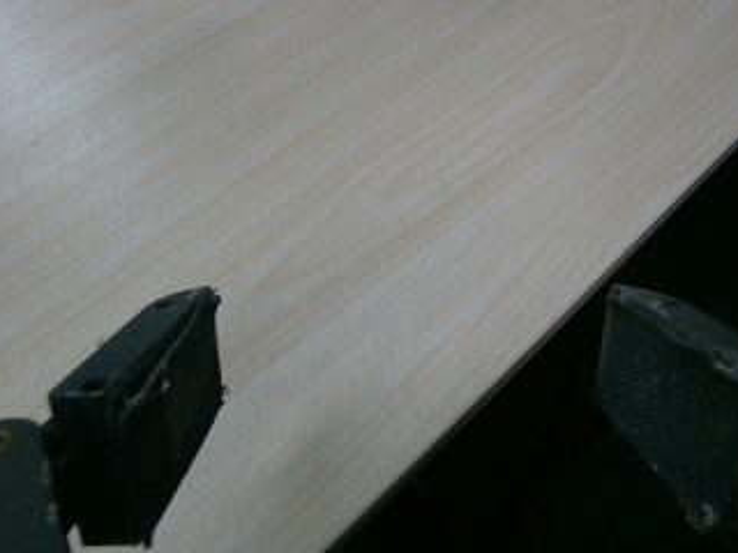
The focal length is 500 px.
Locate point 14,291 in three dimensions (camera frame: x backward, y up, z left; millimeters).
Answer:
(-157, -5, 112)

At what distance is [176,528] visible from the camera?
0.119 m

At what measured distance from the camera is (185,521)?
11.9 centimetres

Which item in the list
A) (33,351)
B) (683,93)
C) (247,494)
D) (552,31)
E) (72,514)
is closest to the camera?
(72,514)

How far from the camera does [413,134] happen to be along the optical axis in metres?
0.175

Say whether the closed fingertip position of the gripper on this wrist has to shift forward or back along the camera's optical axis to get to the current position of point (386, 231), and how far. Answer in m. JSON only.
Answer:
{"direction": "forward", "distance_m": 0.042}

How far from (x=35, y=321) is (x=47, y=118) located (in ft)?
0.312

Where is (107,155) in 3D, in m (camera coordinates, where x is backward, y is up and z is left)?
(-0.184, 0.045, 0.097)

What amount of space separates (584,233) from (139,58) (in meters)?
0.193

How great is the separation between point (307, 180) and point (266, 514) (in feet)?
0.336

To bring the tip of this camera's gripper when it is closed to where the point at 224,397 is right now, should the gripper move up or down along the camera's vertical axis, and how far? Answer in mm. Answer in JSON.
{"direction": "down", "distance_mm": 25}

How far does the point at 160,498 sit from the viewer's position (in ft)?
0.232

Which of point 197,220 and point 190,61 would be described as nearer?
point 197,220

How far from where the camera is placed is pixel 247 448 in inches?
4.99

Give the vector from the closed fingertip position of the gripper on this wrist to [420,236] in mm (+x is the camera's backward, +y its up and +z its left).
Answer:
(-40, 20, -6)

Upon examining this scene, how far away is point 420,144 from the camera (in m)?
0.173

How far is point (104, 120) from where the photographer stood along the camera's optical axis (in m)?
0.195

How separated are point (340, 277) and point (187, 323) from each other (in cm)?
7.2

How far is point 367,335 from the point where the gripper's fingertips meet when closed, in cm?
2.9

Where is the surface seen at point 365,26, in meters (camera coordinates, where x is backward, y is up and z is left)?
(-0.209, 0.105, 0.001)

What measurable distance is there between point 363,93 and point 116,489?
0.527 ft

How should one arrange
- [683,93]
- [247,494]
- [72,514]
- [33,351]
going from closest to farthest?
[72,514] → [247,494] → [33,351] → [683,93]

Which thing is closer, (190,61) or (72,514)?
(72,514)

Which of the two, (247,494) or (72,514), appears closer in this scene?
(72,514)

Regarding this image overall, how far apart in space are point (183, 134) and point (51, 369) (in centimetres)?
9.3

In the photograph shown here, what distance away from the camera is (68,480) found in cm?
6.2

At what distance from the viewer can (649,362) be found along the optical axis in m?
0.082
